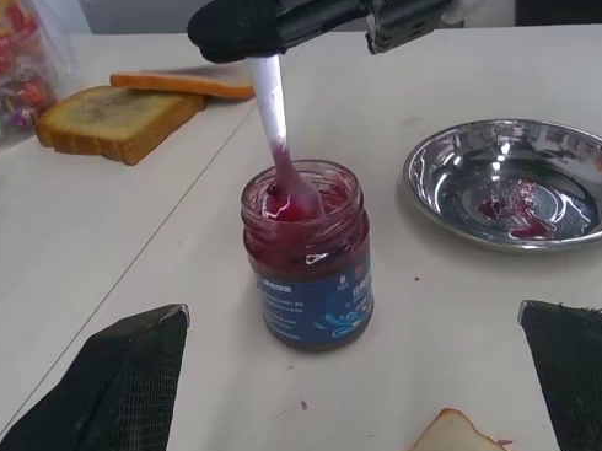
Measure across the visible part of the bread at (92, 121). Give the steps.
Actual size ~ 12.6 cm
Edges: (41, 117), (175, 130)
Size in pixels = sqrt((175 - 41)**2 + (130 - 117)**2) = 135 px
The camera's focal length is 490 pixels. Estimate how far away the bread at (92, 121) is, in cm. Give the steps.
Depth = focal length * actual size / size in pixels = 490 * 12.6 / 135 = 45.7 cm
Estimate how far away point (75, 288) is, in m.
0.294
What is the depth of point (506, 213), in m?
0.301
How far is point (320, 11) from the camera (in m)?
0.193
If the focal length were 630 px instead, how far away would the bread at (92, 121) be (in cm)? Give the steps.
Depth = focal length * actual size / size in pixels = 630 * 12.6 / 135 = 58.8 cm
